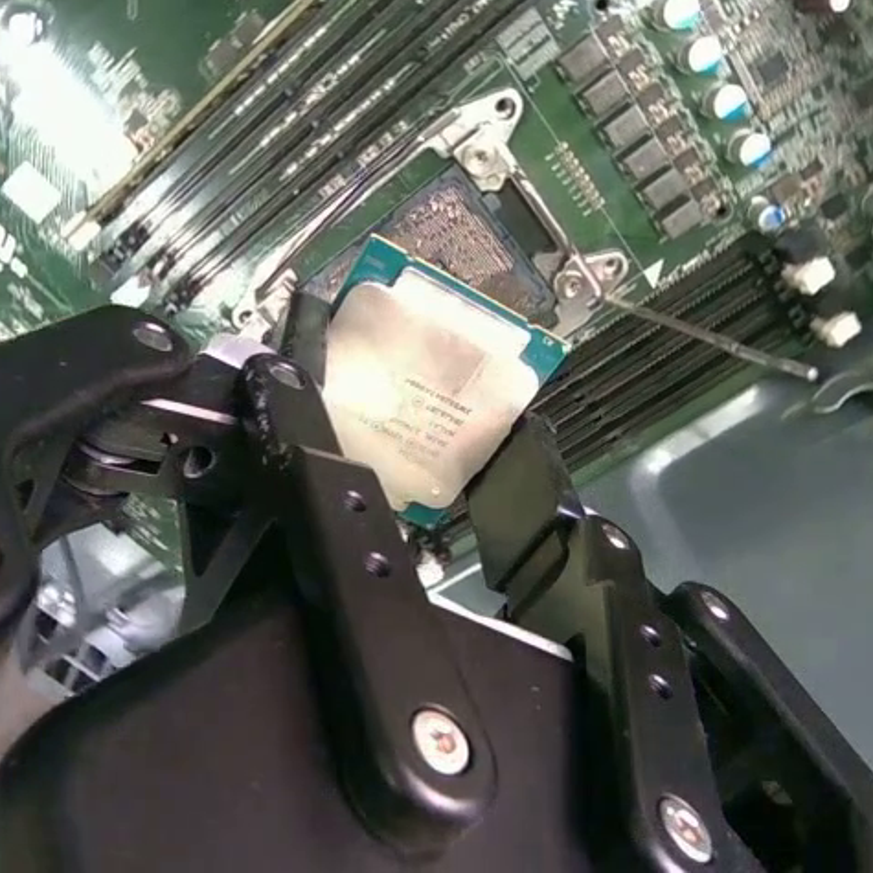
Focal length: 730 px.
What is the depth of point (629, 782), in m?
0.069
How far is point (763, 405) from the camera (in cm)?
23.2
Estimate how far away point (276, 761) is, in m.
0.061
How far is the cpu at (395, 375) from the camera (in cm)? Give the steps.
Actual span ≈ 4.2 cm
Endpoints: (327, 336), (504, 439)
Span in pixels = √((504 − 327)² + (439 − 336)²) = 205 px
Distance = focal length × actual span ÷ span in pixels = 730 × 4.2 ÷ 205 = 15.0 cm
